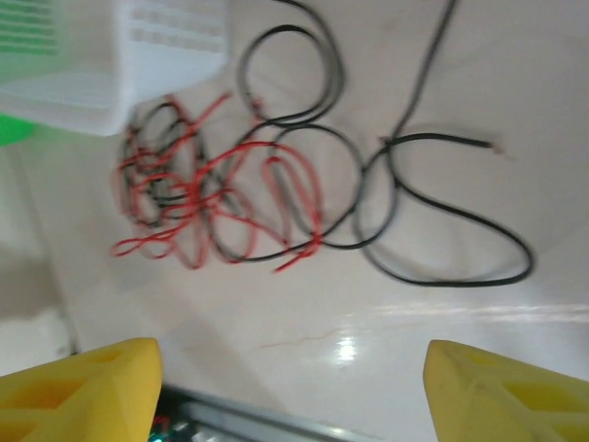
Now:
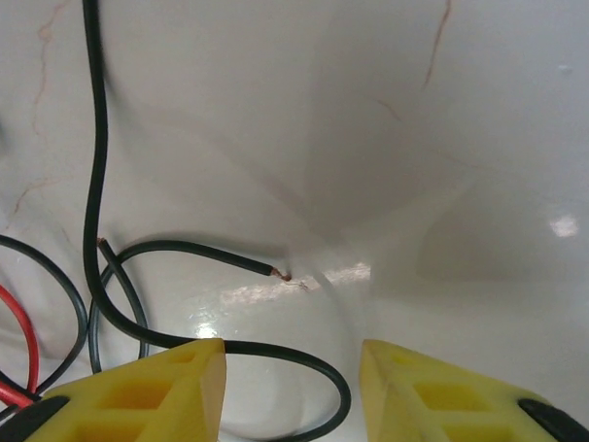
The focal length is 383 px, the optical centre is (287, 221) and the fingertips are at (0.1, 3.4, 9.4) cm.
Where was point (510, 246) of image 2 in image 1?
out of view
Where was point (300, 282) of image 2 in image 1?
[509, 156]
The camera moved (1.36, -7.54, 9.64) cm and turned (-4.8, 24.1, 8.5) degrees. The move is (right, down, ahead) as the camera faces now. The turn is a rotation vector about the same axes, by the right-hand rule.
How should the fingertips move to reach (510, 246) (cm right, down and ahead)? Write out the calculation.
Match in image 1: out of view, so can't triangulate
Depth: about 9.4 cm
Right of the camera = (x - centre x) * depth / focal length = (510 - 287) * 9.4 / 383 = 5.5 cm
Down from the camera = (y - centre y) * depth / focal length = (246 - 221) * 9.4 / 383 = 0.6 cm
From the fingertips = (right, down, depth) - fingertips = (5.5, 0.6, 9.4) - (0.1, 3.4, 9.4) = (5.4, -2.8, 0.0) cm
Is that point where the fingertips would close? no
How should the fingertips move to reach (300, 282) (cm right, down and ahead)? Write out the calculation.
Match in image 1: (509, 156)
Lens distortion: small
Corrected for the turn = (509, 156) rotated by (4.8, -24.1, -8.5) degrees = (317, 115)
Shift in y = 115 - 282 = -167 px
Pixels from centre = 115 - 221 = -106 px
Depth = (focal length * move down - pixels from centre * move ahead) / shift = (383 * (-7.54) - (-106) * 9.64) / (-167) = (-2887.82 - (-1021.84)) / (-167) = -1865.98 / (-167) = 11.2 cm
Right of the camera = (x - centre x) * depth / focal length = (300 - 287) * 11.2 / 383 = 0.4 cm
Down from the camera = (y - centre y) * depth / focal length = (282 - 221) * 11.2 / 383 = 1.8 cm
From the fingertips = (right, down, depth) - fingertips = (0.4, 1.8, 11.2) - (0.1, 3.4, 9.4) = (0.3, -1.6, 1.8) cm
Is that point where the fingertips would close? no
